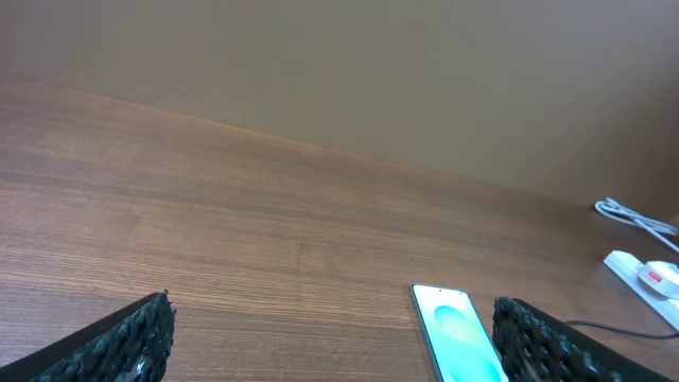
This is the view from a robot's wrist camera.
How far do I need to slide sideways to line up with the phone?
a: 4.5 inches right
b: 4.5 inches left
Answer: a
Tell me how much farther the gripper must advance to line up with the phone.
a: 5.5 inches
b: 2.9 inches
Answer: a
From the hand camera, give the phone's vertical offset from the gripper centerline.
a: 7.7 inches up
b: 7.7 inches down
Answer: b
